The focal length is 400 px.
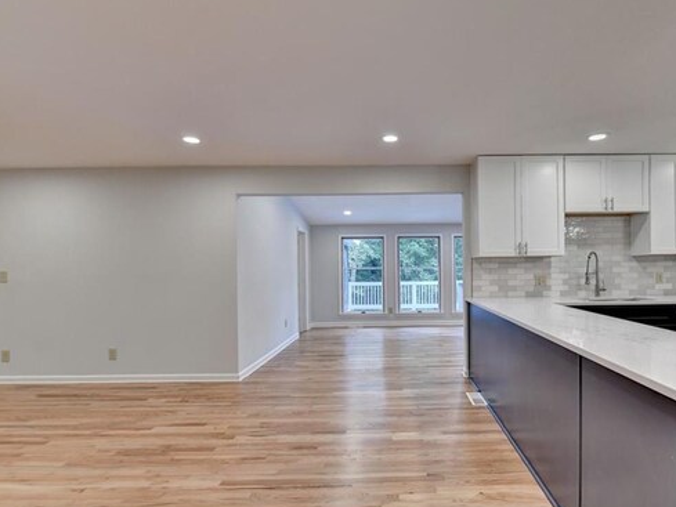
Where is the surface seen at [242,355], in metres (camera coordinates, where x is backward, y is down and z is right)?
(-4.38, 1.10, -1.00)

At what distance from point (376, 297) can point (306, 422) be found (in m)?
5.63

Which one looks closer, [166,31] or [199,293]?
[166,31]

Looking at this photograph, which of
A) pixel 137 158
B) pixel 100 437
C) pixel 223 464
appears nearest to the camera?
pixel 223 464

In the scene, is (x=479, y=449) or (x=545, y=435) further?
(x=479, y=449)

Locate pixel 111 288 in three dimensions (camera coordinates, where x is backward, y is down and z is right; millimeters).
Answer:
(-4405, 367, -2319)

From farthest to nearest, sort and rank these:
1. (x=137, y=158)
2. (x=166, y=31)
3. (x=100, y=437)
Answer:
(x=137, y=158) → (x=100, y=437) → (x=166, y=31)

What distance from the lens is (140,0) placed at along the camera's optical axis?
1.67 meters

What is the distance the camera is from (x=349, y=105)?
2622 mm

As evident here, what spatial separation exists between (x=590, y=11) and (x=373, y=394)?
10.3ft

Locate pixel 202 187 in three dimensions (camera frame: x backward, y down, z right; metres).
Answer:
(-4.35, -0.68, -1.38)

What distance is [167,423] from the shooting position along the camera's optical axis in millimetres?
3136

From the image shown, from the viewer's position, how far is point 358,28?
1.78 m

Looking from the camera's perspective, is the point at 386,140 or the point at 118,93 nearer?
the point at 118,93

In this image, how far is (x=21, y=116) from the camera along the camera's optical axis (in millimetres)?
2990

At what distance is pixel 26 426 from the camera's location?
321 centimetres

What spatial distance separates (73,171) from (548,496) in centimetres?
500

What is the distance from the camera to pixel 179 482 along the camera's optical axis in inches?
88.1

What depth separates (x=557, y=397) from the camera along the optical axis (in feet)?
5.86

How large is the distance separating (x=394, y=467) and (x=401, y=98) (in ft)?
7.21

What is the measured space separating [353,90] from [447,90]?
21.7 inches

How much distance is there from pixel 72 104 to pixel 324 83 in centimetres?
163

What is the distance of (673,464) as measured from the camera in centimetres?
100
